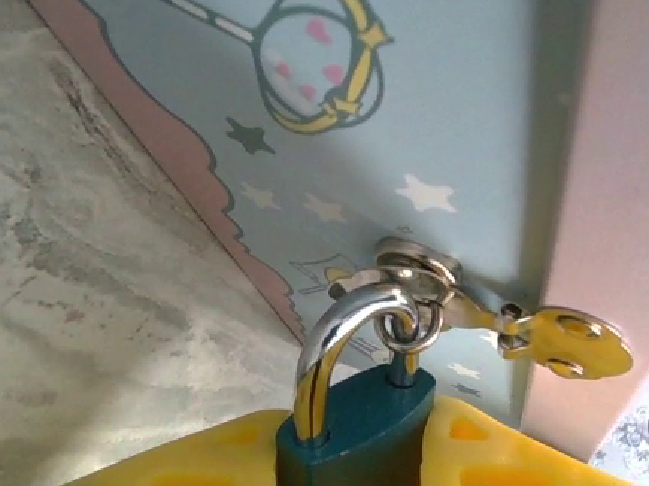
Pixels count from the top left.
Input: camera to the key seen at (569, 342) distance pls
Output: The camera is 77 millimetres from the key seen at (569, 342).
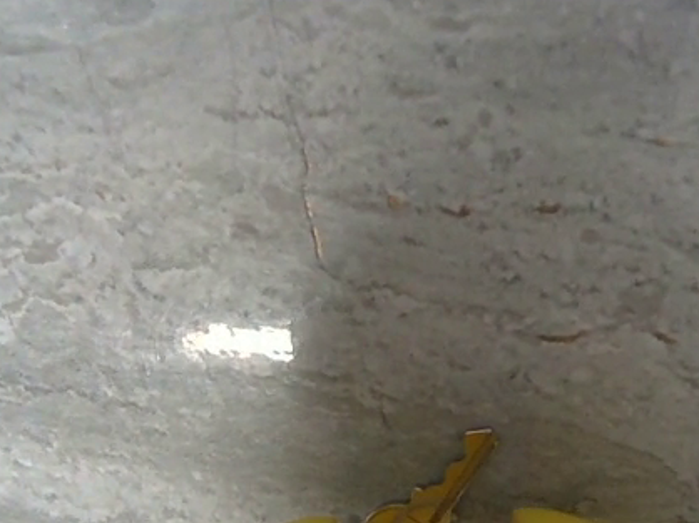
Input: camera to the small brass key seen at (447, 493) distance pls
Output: The camera is 90 millimetres from the small brass key seen at (447, 493).
